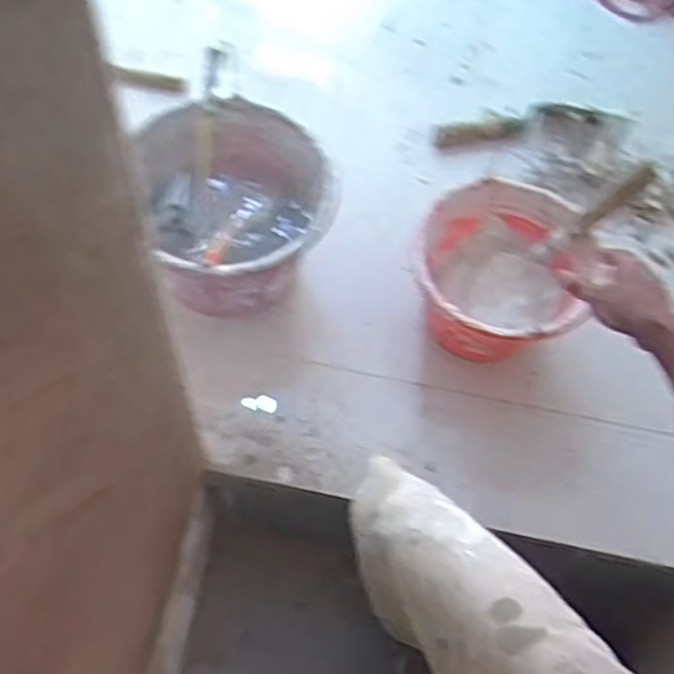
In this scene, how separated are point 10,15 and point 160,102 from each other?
970mm

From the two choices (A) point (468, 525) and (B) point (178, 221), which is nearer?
(A) point (468, 525)

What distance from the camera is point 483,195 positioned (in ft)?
3.262

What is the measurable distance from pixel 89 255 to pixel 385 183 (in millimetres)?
830

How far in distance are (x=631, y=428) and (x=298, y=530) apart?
0.503m

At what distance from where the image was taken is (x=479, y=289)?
1.064 meters

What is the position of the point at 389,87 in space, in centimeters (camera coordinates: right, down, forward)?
(9.4, -45.4, 131.3)

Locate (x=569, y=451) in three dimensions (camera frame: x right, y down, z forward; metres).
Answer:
(0.312, 0.154, 0.976)

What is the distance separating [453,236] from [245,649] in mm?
680

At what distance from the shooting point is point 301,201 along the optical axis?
1.023 metres

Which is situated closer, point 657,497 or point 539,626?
point 539,626

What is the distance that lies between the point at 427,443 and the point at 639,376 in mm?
325

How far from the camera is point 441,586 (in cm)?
65.1

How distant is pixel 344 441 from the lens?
0.961 metres

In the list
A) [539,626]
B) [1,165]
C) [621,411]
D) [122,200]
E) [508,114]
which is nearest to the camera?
[1,165]

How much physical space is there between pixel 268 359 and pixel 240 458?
150 millimetres

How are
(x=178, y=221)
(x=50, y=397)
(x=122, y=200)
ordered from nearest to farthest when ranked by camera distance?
(x=50, y=397) < (x=122, y=200) < (x=178, y=221)

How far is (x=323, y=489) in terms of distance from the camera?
928 millimetres

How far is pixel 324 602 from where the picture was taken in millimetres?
1066

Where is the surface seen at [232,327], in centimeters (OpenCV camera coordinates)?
(-14.8, -1.4, 100.9)

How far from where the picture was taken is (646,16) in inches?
58.48

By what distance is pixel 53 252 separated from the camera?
33.7 centimetres

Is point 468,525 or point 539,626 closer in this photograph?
point 539,626
